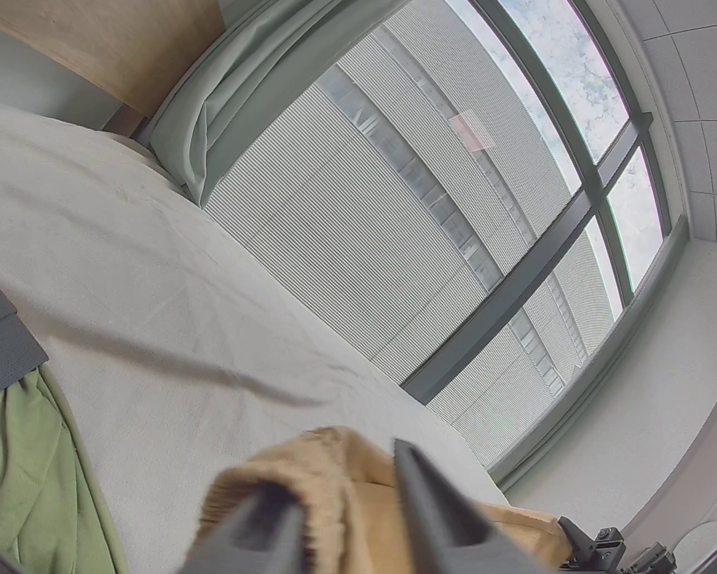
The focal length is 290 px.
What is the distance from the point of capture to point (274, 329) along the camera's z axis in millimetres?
578

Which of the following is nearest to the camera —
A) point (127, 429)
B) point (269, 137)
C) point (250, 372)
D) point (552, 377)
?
point (127, 429)

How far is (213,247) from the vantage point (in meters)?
0.66

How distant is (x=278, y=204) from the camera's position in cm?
96.7

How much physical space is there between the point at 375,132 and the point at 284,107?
35.9cm

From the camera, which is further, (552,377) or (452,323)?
(552,377)

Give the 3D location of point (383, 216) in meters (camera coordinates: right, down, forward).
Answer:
(0.098, -0.277, 1.098)

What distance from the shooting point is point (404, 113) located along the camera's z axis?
102.9 cm

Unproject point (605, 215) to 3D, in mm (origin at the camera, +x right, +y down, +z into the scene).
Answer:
(1461, -428, 1347)

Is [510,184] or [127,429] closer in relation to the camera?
[127,429]

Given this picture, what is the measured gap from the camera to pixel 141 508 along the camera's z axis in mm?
122

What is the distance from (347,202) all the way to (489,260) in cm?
75.1

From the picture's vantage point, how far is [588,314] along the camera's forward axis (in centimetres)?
149.8

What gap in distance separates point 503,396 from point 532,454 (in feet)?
1.80

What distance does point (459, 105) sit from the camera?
1.08 metres

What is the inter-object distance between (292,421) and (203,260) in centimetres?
37.7

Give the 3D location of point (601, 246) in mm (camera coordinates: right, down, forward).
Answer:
(1462, -250, 1404)

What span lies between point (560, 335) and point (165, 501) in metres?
1.89

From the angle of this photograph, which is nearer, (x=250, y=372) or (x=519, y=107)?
(x=250, y=372)

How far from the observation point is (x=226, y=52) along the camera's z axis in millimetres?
637

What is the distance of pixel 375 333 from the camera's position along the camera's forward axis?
1231 mm

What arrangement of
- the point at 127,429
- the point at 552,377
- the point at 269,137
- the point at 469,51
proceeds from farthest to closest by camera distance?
the point at 552,377, the point at 469,51, the point at 269,137, the point at 127,429

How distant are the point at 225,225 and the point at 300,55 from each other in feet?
2.02
